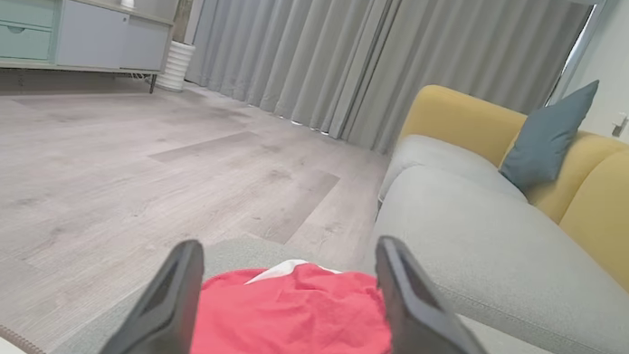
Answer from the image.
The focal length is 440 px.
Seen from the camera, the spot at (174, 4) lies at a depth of 11.7 feet.
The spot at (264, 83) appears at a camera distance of 13.3 feet.
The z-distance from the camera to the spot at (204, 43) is 13.4 feet.
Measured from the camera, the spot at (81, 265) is 3.2 feet away.
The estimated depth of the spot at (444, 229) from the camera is 3.1 feet.
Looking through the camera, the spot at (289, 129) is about 11.7 feet away.
